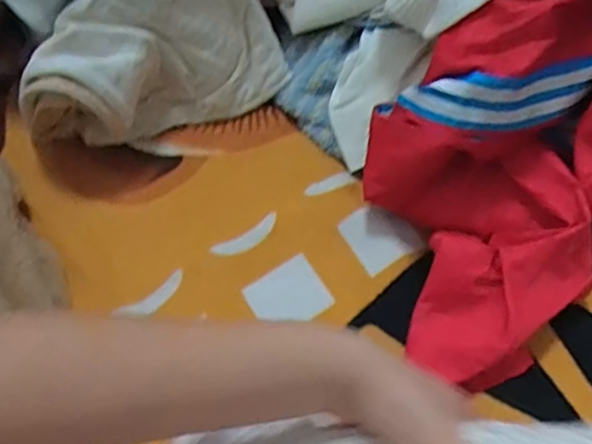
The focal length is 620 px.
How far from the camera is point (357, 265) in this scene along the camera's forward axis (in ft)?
1.825

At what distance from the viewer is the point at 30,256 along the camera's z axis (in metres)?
0.478

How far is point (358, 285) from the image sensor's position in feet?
1.804

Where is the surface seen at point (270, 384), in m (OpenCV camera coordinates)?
(-0.013, 0.080, 0.303)

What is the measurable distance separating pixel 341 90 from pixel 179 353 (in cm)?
39.9

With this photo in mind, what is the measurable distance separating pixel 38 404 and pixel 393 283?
1.160ft

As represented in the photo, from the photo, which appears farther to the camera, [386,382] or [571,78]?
[571,78]

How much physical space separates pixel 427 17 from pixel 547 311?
0.837ft

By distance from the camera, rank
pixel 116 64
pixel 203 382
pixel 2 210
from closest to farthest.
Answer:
pixel 203 382 → pixel 2 210 → pixel 116 64

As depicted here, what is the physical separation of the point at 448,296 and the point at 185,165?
0.940 feet

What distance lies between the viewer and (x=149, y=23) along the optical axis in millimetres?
578

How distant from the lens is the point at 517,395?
50.3 cm

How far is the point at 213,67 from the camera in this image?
0.626m

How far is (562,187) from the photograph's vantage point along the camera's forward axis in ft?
1.702

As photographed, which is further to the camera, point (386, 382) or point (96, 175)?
point (96, 175)

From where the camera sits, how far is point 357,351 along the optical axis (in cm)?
31.8

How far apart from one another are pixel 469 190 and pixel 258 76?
0.250 meters

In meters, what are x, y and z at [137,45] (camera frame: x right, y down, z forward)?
(-0.150, -0.166, 0.575)

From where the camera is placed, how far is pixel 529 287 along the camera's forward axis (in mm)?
503

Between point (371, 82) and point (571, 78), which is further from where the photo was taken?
point (371, 82)

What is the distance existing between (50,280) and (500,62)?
15.39 inches

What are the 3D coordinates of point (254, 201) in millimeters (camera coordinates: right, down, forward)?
(-41, -19, 595)

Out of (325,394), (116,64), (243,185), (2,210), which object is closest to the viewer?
(325,394)
